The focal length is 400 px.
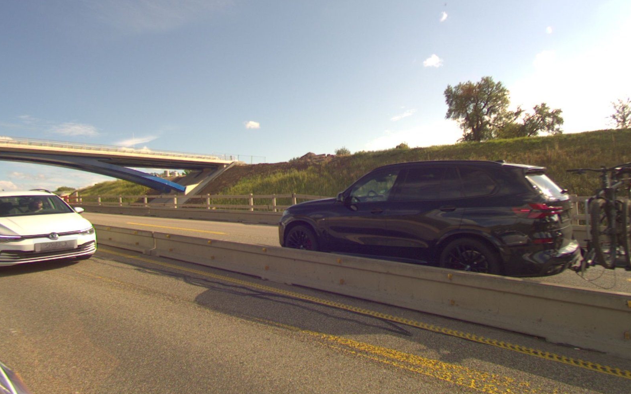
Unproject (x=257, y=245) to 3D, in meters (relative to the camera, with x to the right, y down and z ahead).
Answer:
(-1.47, 1.19, 10.24)

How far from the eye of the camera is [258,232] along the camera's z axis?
13.7m

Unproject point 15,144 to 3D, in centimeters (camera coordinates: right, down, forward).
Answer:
(-4143, -719, 5531)

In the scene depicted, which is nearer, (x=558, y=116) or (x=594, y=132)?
(x=594, y=132)

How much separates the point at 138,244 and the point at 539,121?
201ft

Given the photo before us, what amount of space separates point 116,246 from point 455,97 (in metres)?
64.0

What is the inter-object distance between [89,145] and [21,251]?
62.9m

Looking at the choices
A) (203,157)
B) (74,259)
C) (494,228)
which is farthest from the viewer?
(203,157)

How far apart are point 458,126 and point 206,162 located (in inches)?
1910

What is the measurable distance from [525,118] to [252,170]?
47.7 m

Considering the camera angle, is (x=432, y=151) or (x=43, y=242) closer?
(x=43, y=242)

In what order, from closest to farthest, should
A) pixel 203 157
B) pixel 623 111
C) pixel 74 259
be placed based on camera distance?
pixel 74 259 → pixel 623 111 → pixel 203 157

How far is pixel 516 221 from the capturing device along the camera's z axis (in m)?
4.50

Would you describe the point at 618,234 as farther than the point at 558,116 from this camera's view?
No

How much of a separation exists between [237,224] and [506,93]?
59286 mm

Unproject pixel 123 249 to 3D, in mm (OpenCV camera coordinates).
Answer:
(-4471, 1184, 9409)

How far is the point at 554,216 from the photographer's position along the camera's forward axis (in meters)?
4.46

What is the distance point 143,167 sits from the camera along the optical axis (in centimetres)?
7378

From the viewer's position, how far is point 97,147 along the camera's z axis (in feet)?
208

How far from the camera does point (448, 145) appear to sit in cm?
5423

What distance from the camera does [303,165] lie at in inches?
2713

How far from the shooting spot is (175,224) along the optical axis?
1796cm

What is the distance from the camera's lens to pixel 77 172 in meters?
69.6
